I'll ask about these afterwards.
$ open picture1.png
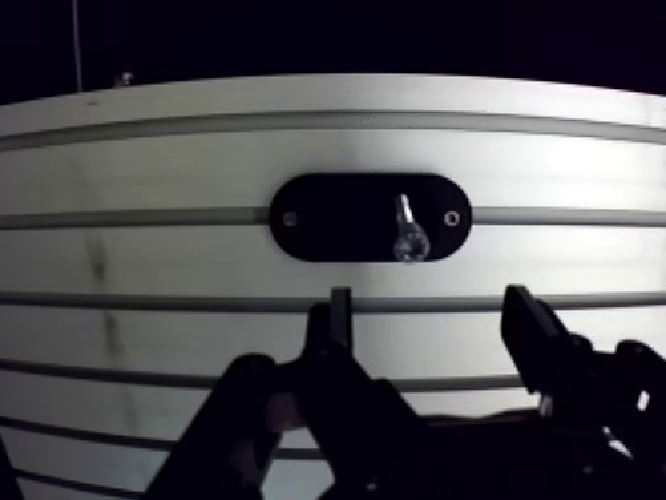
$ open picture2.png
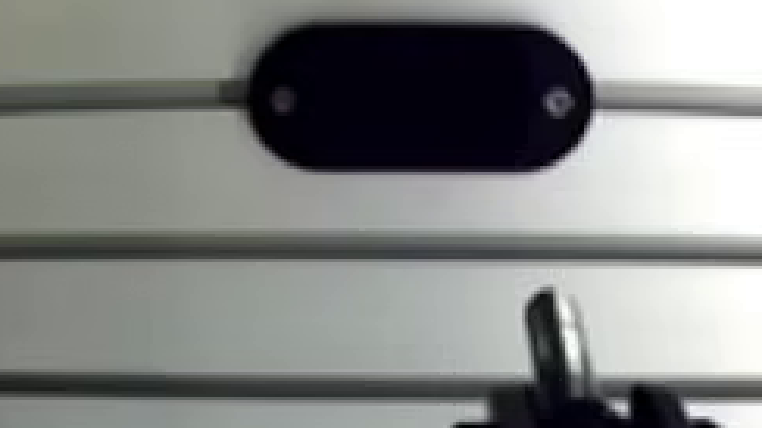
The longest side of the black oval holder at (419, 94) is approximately 10.5 centimeters.
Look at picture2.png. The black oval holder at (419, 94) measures 4.4 centimeters across.
